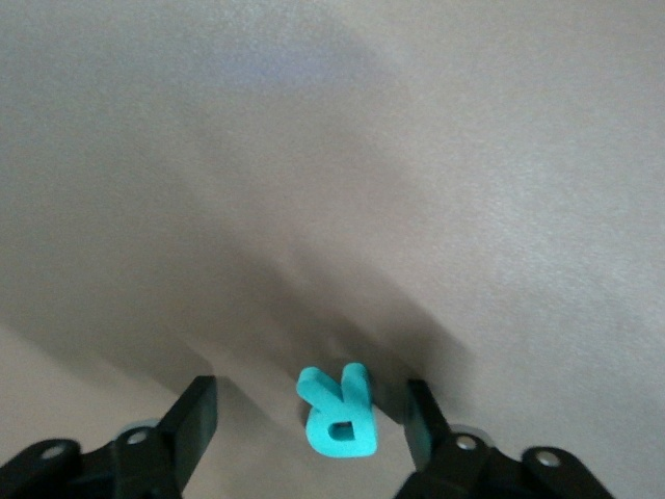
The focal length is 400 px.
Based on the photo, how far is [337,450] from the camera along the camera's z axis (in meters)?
0.15

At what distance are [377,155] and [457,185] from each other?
2.7 centimetres

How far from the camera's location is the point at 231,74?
127 millimetres

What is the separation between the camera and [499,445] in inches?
5.91

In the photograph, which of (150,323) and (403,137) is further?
(150,323)

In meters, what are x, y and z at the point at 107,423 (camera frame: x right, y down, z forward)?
(-0.093, 0.069, 0.163)

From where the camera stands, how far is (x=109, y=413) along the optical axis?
162 millimetres

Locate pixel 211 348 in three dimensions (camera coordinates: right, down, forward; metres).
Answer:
(-0.047, 0.036, 0.151)

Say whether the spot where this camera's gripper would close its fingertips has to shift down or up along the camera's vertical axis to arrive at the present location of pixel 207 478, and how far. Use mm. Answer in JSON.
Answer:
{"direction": "down", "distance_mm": 31}

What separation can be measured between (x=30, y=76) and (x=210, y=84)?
2.41 inches

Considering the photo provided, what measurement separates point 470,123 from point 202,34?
0.09 meters

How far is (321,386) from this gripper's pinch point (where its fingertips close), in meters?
0.03

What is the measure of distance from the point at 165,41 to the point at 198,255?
70mm

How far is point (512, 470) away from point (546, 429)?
0.05 m

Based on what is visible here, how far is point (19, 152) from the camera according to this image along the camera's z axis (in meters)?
0.14

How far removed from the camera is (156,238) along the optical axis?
0.14m

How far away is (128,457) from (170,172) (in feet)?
0.28

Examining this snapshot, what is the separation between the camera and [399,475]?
157 mm

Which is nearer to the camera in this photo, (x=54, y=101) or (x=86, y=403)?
(x=54, y=101)

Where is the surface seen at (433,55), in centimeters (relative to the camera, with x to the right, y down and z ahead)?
(3.0, -6.0, 12.1)

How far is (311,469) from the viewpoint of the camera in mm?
159

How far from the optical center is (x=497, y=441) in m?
0.15

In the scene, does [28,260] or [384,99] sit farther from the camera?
[28,260]

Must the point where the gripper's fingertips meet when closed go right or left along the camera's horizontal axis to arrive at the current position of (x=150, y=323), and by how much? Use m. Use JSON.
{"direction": "left", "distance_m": 0.059}

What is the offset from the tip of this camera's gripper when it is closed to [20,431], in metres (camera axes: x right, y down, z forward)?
(-0.122, 0.013, 0.004)
